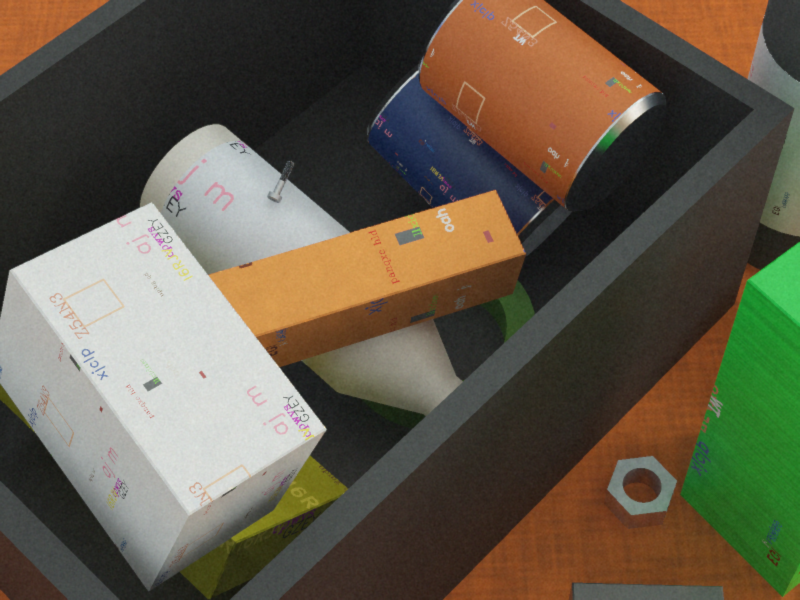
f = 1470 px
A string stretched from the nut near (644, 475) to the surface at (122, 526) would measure 300 millimetres.
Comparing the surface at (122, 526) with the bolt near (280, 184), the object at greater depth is the bolt near (280, 184).
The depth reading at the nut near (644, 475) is 778 millimetres.
